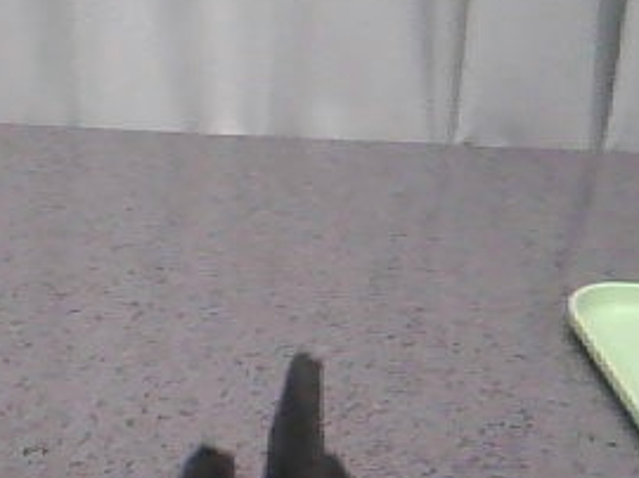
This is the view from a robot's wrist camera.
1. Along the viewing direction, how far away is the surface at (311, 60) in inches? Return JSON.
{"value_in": 31.0}
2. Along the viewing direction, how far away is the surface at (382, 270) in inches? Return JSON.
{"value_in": 24.5}
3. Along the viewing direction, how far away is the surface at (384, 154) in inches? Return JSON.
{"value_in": 31.0}
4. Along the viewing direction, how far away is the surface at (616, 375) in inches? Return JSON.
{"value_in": 20.2}
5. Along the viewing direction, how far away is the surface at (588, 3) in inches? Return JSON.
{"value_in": 31.1}
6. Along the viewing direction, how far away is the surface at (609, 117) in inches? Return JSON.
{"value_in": 32.9}
